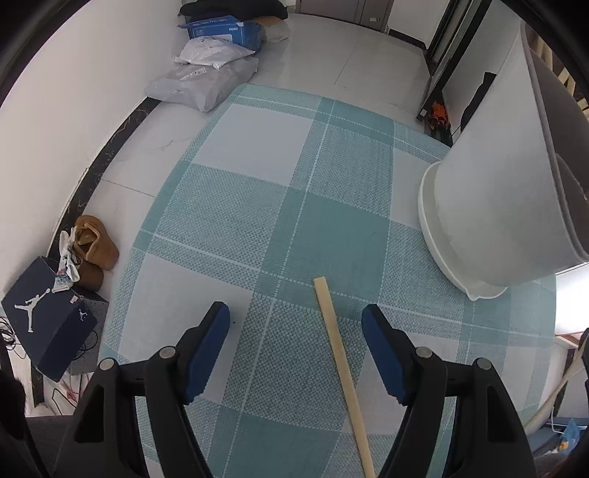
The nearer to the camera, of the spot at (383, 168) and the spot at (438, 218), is the spot at (438, 218).
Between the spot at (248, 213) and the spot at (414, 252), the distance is 0.110 meters.
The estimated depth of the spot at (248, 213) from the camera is 0.135 meters.
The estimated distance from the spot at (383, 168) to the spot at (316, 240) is 0.081 meters.
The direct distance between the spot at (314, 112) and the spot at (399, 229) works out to 0.120 meters.
